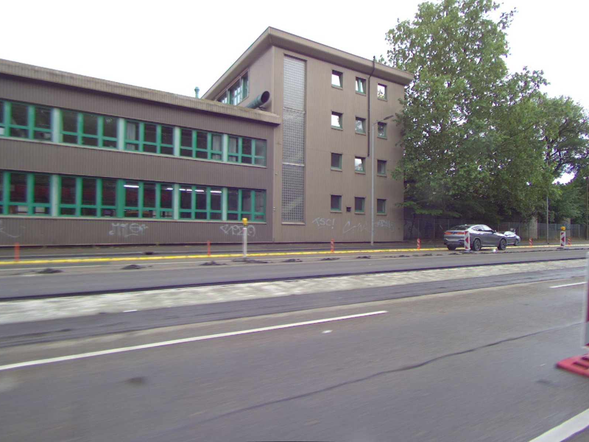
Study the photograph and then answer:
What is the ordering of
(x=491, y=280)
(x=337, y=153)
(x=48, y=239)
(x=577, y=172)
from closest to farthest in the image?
(x=491, y=280), (x=48, y=239), (x=337, y=153), (x=577, y=172)

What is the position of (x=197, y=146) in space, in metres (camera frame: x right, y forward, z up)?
(-8.68, 32.47, 6.41)

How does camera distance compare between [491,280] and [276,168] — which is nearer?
[491,280]

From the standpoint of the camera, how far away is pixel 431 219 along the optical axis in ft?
132

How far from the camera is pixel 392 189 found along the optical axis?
3677 cm

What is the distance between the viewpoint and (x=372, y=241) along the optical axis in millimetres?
33616

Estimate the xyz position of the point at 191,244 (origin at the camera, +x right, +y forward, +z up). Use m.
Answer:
(-7.13, 25.09, -1.55)

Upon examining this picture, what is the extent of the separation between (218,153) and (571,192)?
5497 cm

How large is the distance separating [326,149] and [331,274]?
2303 cm

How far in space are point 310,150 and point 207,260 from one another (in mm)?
20016

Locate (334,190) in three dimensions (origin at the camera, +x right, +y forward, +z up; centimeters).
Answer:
(357, 3285, 266)

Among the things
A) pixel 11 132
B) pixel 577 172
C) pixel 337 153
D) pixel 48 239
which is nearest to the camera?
pixel 48 239

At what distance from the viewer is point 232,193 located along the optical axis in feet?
110

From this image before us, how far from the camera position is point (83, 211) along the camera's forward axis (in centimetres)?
2274

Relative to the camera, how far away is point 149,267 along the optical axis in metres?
10.6

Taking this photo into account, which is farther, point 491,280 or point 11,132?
point 11,132

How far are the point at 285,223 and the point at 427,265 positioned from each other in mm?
18015

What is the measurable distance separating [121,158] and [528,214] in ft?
168

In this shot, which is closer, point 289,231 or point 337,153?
point 289,231

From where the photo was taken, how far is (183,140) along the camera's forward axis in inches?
1254

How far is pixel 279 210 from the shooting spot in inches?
1177

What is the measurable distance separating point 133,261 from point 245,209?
15569mm

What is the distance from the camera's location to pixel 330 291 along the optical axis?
8.37 metres
